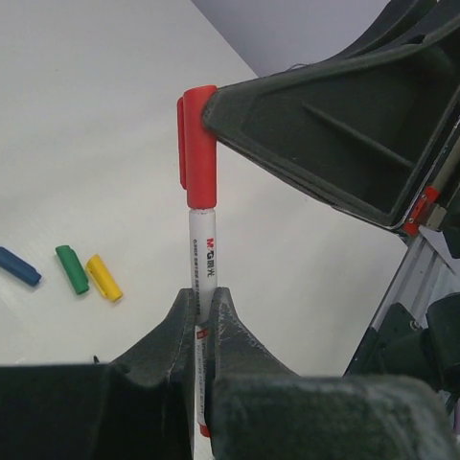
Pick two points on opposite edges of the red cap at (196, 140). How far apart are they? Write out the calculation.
Physical size ≈ 4.1 cm
Edges: (196, 88), (196, 208)
Apparent size = 208 - 88 = 120 px
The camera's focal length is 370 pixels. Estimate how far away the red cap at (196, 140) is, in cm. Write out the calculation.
Depth = focal length · physical size / apparent size = 370 · 4.1 / 120 = 12.6 cm
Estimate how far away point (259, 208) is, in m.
0.466
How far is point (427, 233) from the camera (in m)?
0.647
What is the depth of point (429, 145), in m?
0.138
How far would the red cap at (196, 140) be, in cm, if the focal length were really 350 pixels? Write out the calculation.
Depth = focal length · physical size / apparent size = 350 · 4.1 / 120 = 12.0 cm
